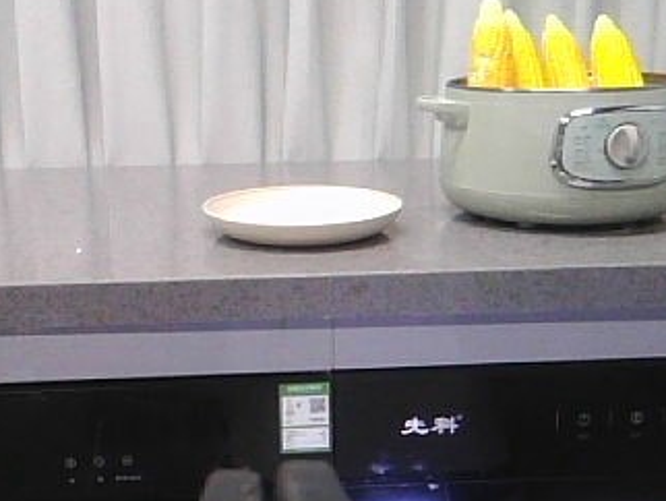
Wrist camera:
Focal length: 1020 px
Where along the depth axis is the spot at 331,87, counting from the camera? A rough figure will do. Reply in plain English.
Looks like 1462 millimeters.
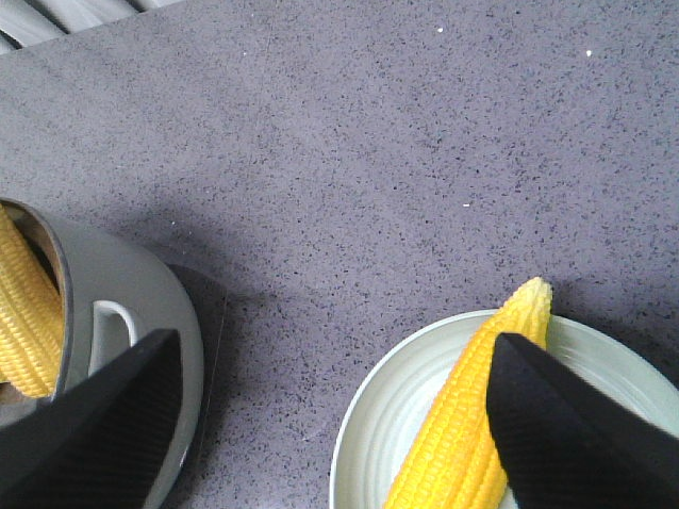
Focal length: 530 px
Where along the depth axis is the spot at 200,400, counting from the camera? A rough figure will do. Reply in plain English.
Looks like 367 millimeters.
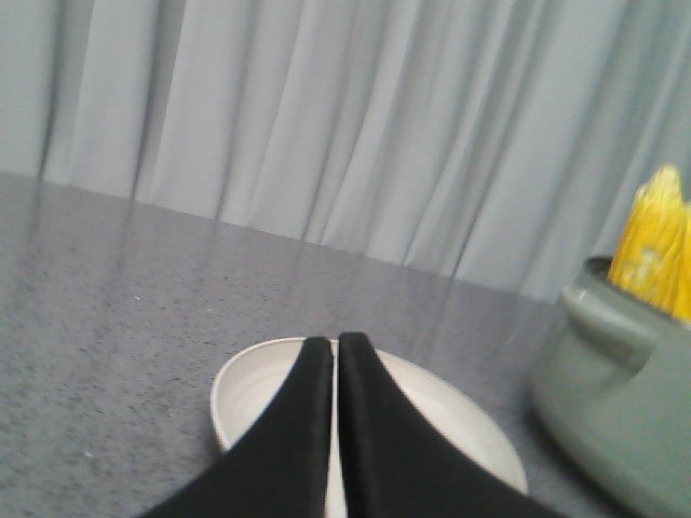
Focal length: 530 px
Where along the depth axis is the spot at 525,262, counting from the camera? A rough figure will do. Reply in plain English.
Looks like 826 millimeters.
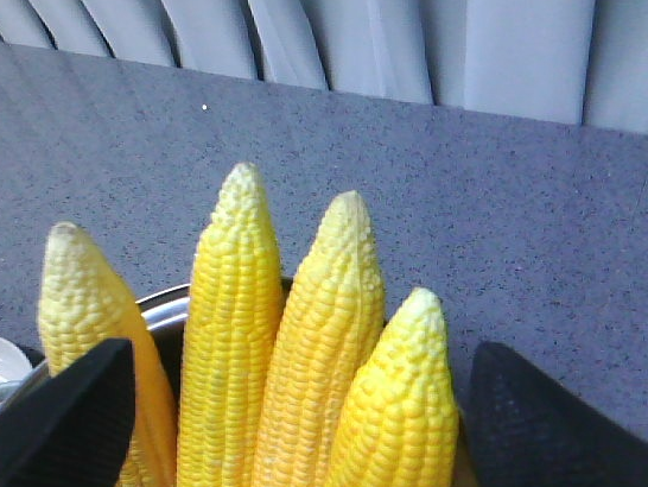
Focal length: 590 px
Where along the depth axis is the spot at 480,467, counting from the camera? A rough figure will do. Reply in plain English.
Looks like 115 millimeters.
